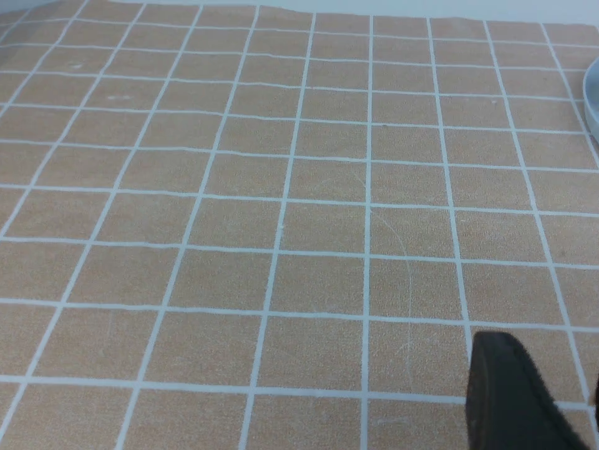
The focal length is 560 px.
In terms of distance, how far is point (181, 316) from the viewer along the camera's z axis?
267mm

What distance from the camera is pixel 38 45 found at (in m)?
0.435

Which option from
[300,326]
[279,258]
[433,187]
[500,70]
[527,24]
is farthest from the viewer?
[527,24]

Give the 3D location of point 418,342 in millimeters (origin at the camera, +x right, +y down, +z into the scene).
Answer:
(54, 54, 254)

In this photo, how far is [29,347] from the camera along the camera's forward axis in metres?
0.257

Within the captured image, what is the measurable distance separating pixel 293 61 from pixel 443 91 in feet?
0.369

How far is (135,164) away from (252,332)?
0.460 feet

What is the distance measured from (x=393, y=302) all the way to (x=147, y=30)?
307 mm

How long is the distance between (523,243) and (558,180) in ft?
0.200

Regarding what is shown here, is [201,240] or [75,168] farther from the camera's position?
[75,168]

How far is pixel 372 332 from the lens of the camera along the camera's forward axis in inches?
10.16

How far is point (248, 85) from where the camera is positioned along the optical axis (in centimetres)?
39.9

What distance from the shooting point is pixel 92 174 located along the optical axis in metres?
0.336

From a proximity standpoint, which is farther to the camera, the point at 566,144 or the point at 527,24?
the point at 527,24

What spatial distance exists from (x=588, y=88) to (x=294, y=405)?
29.3 centimetres

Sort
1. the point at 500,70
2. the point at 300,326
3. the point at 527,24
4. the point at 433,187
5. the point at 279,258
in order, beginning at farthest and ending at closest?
the point at 527,24
the point at 500,70
the point at 433,187
the point at 279,258
the point at 300,326

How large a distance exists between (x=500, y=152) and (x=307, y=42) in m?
0.180

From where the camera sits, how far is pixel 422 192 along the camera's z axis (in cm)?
32.2

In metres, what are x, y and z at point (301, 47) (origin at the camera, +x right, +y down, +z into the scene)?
(0.001, -0.135, 0.434)

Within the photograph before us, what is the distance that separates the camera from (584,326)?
0.257m

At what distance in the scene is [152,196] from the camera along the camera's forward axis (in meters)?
0.322

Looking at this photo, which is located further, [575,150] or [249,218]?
[575,150]

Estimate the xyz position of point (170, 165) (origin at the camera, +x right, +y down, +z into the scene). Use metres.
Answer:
(-0.076, -0.035, 0.341)
